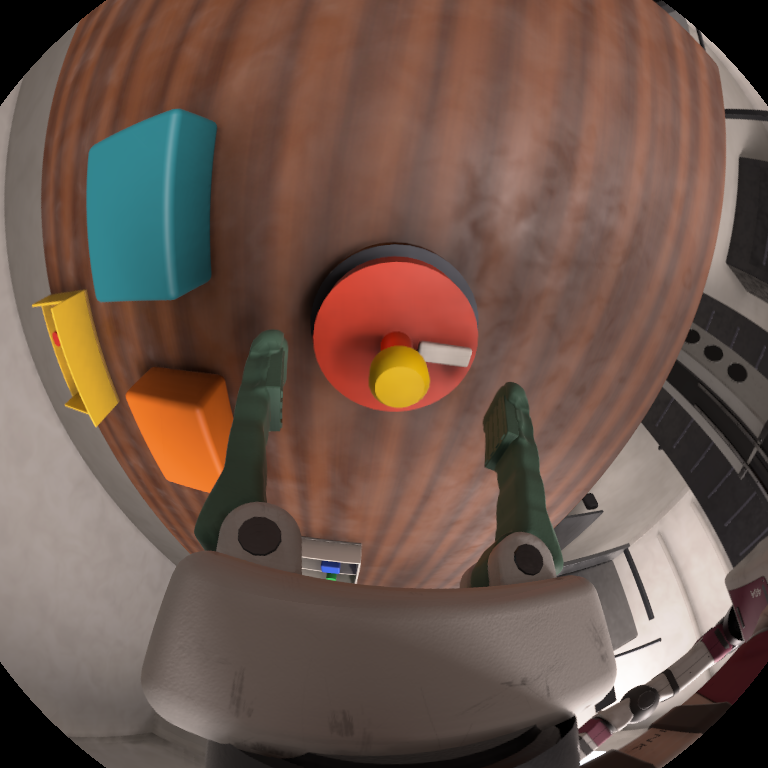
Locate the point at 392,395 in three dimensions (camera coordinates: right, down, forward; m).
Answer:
(0.004, 0.005, 0.129)

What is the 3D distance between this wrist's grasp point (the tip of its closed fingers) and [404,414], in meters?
0.11

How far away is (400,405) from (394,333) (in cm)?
4.4

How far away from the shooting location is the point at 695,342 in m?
0.37

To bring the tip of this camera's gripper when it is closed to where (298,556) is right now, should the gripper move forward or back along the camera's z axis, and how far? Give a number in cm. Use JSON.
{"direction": "back", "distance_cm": 8.7}

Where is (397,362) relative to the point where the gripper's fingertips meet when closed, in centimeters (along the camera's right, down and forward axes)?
(0.1, -0.7, -1.5)

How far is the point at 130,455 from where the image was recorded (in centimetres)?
29.6

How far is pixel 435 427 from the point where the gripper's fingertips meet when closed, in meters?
0.13

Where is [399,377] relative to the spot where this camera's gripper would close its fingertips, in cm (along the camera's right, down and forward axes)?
(0.2, -0.1, -1.2)

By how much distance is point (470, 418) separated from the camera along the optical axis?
245 mm

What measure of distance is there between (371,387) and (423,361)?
26 mm

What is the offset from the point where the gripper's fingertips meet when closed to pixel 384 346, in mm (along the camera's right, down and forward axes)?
(-4, -18, 13)

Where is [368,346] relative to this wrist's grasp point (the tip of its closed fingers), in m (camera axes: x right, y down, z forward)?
(-0.013, -0.020, 0.027)

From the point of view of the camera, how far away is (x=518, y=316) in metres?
0.19

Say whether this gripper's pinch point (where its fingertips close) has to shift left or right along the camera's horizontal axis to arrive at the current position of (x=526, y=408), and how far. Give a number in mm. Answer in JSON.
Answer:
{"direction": "right", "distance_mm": 62}

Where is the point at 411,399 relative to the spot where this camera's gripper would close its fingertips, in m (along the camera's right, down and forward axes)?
(0.008, 0.009, -0.006)

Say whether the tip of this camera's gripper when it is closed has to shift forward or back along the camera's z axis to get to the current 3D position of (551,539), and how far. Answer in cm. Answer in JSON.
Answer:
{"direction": "back", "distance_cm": 7.1}

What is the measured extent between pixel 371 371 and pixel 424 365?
0.02 metres

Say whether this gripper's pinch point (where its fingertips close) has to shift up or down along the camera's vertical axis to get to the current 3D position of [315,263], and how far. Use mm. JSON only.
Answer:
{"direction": "up", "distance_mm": 77}

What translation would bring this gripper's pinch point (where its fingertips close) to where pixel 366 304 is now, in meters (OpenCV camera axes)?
(-0.014, -0.041, 0.013)
